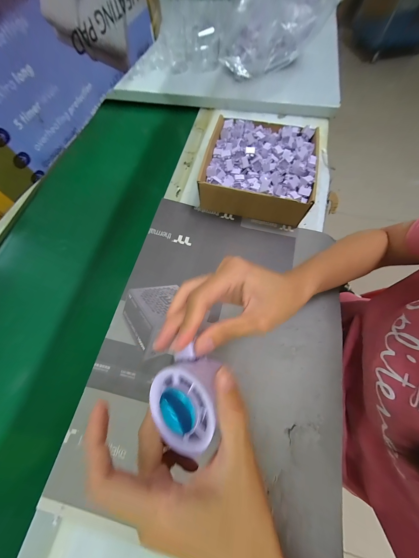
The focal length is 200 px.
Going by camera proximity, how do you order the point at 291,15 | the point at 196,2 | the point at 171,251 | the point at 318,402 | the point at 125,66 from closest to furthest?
the point at 125,66 → the point at 318,402 → the point at 171,251 → the point at 291,15 → the point at 196,2

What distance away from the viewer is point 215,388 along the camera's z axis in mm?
135

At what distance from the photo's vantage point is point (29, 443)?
2.019 feet

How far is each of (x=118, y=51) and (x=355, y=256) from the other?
35.3cm

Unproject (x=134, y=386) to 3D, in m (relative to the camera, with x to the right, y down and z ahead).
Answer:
(-0.113, 0.161, 0.297)

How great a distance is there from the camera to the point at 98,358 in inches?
11.91

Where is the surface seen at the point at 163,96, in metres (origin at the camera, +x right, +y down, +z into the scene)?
(-0.124, -0.481, 0.531)

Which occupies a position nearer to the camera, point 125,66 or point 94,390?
point 125,66

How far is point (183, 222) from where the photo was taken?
39.5 centimetres

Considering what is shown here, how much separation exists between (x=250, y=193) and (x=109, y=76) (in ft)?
0.76

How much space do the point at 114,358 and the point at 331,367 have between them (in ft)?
1.08

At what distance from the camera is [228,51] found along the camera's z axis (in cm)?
47.9

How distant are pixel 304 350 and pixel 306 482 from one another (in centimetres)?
16.1

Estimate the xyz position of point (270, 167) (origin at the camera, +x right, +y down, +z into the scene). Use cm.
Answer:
(11.6, -21.3, 38.5)

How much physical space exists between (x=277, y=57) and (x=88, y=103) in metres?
0.50

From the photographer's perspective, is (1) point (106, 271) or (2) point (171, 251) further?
(1) point (106, 271)

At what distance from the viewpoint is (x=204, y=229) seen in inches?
15.55

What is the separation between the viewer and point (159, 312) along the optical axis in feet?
1.10

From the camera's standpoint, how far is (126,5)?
0.18m

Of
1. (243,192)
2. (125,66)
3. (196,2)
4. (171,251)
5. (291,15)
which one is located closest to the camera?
(125,66)

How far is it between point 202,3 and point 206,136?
0.55m

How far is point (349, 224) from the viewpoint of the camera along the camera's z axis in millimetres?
1514
